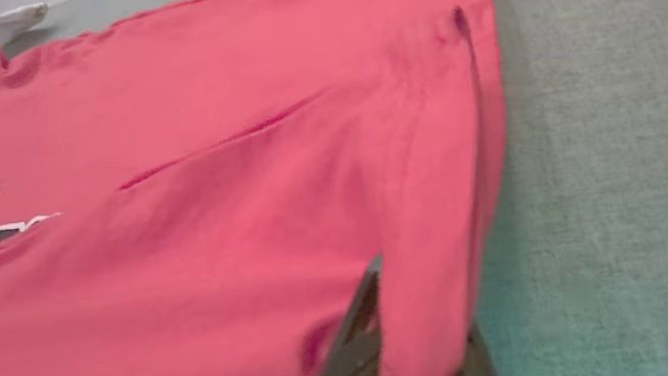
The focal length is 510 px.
Of the spot at [285, 273] and the spot at [215, 195], the one with the larger depth is the spot at [215, 195].
Of the spot at [134, 217] and the spot at [632, 356], the one with the larger depth is the spot at [134, 217].
The spot at [321, 235] sits 14 cm from the camera.
Looking through the camera, the spot at [240, 262] is about 15 cm away.
From the lens, the spot at [606, 76] is about 16 cm away.
A string stretched from the spot at [215, 195] to the spot at [632, 356] would measure 13 cm.
The direct distance between the spot at [606, 76] and the spot at [321, 235] works out to 11 cm.
Straight-line distance, the spot at [285, 273] to the spot at [240, 262]: 2 cm.
